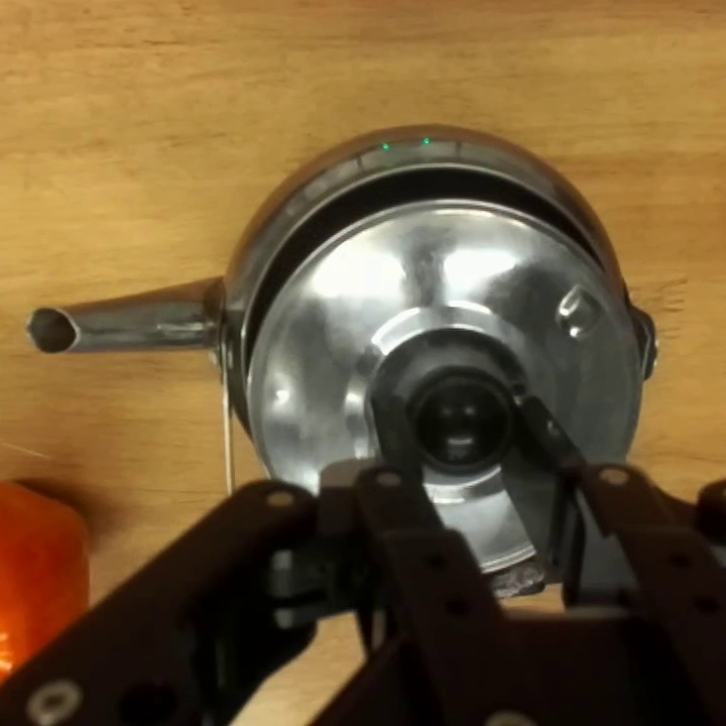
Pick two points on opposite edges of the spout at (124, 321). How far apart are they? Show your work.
True size ~ 1.4 cm
Edges: (123, 296), (127, 352)
Size in the image = sqrt((127 - 123)**2 + (352 - 296)**2) = 56 px
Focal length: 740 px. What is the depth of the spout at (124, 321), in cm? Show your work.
Depth = focal length * true size / size in the image = 740 * 1.4 / 56 = 18.5 cm
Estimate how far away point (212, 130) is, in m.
0.24
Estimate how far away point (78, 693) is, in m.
0.08
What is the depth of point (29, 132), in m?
0.24
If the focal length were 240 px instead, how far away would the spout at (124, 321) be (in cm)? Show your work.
Depth = focal length * true size / size in the image = 240 * 1.4 / 56 = 6.0 cm
